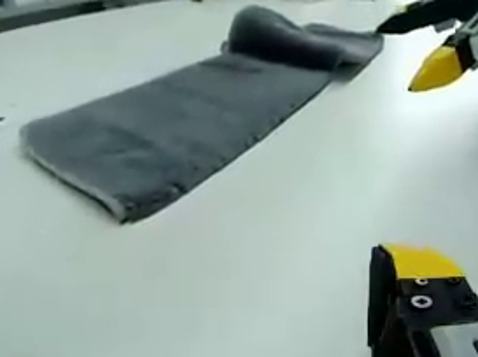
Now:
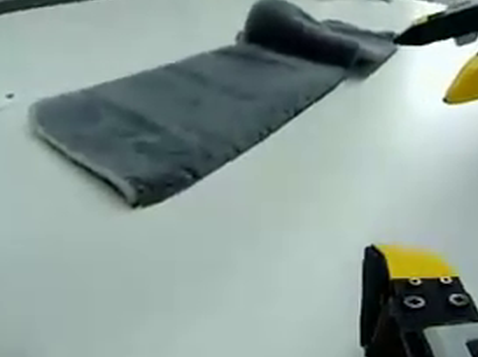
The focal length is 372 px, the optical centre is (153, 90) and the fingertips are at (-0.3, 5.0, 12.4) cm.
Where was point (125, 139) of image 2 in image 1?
[114, 156]
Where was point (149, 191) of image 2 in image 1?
[137, 208]
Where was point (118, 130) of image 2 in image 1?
[107, 147]
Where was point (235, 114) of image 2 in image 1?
[222, 125]
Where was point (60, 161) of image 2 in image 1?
[50, 182]
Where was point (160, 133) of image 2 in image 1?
[148, 148]
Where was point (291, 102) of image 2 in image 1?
[276, 110]
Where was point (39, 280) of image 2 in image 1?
[35, 297]
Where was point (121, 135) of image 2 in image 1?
[110, 152]
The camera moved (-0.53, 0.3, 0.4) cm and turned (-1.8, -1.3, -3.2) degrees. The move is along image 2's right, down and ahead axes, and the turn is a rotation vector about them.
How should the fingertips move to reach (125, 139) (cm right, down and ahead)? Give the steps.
Same point in image 1: (114, 156)
Lens distortion: small
Corrected for the turn = (114, 156) rotated by (1.8, 1.3, 3.2) degrees = (119, 142)
Disparity in x = 119 - 125 = -6 px, too small to triangulate
Estimated depth ≈ 27.9 cm
Right of the camera = (x - centre x) · depth / focal length = (125 - 153) · 27.9 / 372 = -2.1 cm
Down from the camera = (y - centre y) · depth / focal length = (139 - 90) · 27.9 / 372 = 3.7 cm
From the fingertips = (right, down, depth) - fingertips = (-2.1, 3.7, 27.9) - (-0.3, 5.0, 12.4) = (-1.8, -1.3, 15.5) cm
Between the fingers? no
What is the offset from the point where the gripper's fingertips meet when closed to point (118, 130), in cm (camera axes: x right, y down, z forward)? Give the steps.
Same point in image 1: (107, 147)
Lens distortion: small
Corrected for the turn = (107, 147) rotated by (1.8, 1.3, 3.2) degrees = (113, 133)
Disparity in x = 113 - 118 = -5 px, too small to triangulate
Estimated depth ≈ 29.4 cm
Right of the camera = (x - centre x) · depth / focal length = (118 - 153) · 29.4 / 372 = -2.8 cm
Down from the camera = (y - centre y) · depth / focal length = (130 - 90) · 29.4 / 372 = 3.2 cm
From the fingertips = (right, down, depth) - fingertips = (-2.8, 3.2, 29.4) - (-0.3, 5.0, 12.4) = (-2.5, -1.8, 17.0) cm
Between the fingers? no
